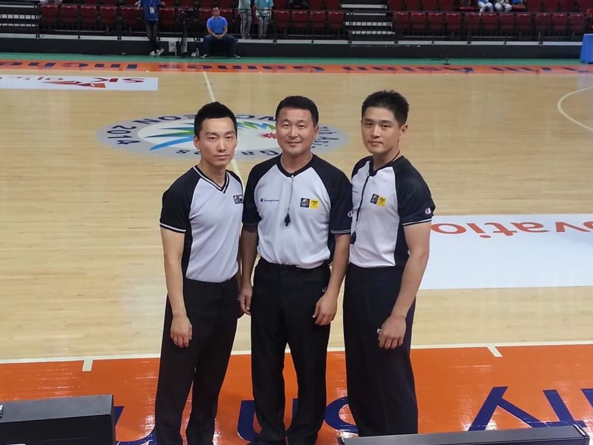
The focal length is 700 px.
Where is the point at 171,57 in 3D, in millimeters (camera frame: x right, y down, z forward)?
(-3329, -4387, 18585)

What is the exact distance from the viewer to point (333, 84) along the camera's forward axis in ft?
48.5

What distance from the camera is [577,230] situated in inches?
258

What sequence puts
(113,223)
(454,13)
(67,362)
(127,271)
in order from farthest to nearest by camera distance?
(454,13) > (113,223) > (127,271) > (67,362)

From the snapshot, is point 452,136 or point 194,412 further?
point 452,136

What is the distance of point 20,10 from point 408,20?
10993 millimetres

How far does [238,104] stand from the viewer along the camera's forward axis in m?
12.4

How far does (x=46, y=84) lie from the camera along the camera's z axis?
13.6m

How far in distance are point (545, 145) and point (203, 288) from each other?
8.29 metres

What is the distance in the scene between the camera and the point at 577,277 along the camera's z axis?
18.1ft

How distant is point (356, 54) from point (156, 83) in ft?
23.8

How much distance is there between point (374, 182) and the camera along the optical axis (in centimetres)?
281

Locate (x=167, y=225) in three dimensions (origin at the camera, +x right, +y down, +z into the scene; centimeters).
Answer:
(-52, 1, 278)

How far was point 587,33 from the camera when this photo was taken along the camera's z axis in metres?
20.8

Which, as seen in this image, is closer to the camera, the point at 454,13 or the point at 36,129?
the point at 36,129

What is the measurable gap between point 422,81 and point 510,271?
10715 mm

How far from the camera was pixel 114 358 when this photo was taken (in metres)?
4.09

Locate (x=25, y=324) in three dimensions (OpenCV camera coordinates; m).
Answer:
(-1.75, 0.66, 4.50)

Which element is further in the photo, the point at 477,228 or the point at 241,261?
the point at 477,228

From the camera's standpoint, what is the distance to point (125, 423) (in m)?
3.43

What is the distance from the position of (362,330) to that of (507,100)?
456 inches

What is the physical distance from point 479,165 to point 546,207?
69.5 inches

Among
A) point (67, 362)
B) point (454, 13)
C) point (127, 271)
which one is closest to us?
point (67, 362)
